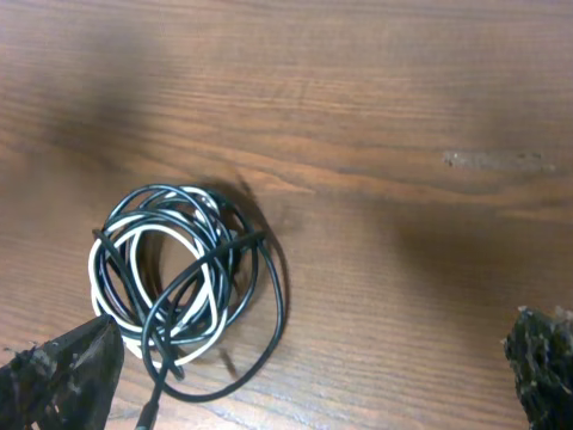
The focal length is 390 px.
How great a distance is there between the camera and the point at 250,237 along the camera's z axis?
298 millimetres

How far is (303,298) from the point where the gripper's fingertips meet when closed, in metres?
0.193

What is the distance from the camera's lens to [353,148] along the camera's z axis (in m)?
0.321

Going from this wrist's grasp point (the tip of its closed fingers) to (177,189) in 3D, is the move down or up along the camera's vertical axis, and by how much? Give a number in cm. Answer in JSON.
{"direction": "up", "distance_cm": 5.3}

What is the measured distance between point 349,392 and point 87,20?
1.549 ft

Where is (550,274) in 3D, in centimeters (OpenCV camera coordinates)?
(18.2, 4.1, 25.5)

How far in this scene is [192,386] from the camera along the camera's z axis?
0.916 feet

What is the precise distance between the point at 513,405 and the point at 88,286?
1.061 ft

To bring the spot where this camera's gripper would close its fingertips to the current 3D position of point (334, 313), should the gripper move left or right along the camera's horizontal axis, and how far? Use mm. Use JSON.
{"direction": "right", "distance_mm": 30}

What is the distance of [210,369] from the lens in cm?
28.1

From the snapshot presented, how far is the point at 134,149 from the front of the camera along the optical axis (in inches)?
14.42

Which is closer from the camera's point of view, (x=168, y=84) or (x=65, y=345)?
(x=65, y=345)

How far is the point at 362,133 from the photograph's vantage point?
0.325 meters

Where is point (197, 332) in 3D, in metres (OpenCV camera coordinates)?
(-0.061, 0.082, 0.274)

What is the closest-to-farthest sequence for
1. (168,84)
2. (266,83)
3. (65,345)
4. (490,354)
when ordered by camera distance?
(65,345)
(490,354)
(266,83)
(168,84)

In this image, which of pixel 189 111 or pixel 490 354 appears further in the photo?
pixel 189 111

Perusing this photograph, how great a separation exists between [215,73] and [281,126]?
0.096m

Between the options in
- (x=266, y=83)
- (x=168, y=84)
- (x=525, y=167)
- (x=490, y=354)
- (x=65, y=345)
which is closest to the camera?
(x=65, y=345)

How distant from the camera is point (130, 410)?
0.926 feet

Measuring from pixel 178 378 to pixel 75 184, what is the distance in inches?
8.01

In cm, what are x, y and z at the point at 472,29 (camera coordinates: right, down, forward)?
(16.9, -16.9, 34.1)

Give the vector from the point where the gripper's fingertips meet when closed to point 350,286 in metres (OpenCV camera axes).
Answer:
(0.042, 0.017, 0.187)

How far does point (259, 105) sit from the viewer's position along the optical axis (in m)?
0.356

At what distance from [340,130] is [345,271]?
0.401 feet

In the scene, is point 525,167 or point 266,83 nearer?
point 525,167

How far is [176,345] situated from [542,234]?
27.8 cm

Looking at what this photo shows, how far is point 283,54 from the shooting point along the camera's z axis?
37.3 centimetres
